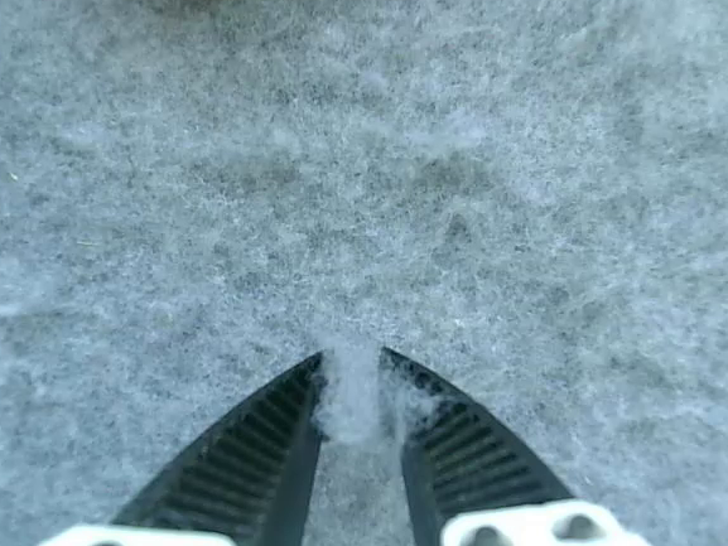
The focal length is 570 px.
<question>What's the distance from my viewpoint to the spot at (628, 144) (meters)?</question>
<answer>0.137 meters</answer>
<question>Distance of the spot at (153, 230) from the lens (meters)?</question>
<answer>0.140 meters</answer>
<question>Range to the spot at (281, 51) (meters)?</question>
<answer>0.143 meters</answer>
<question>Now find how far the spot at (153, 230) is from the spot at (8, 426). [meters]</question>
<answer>0.058 meters</answer>
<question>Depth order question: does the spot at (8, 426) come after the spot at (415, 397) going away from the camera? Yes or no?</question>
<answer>yes</answer>
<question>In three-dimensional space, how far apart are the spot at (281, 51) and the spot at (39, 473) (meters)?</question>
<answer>0.117 meters</answer>
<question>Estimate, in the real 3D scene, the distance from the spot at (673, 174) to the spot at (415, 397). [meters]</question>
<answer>0.082 meters</answer>
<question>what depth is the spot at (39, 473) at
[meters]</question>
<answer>0.135 meters</answer>
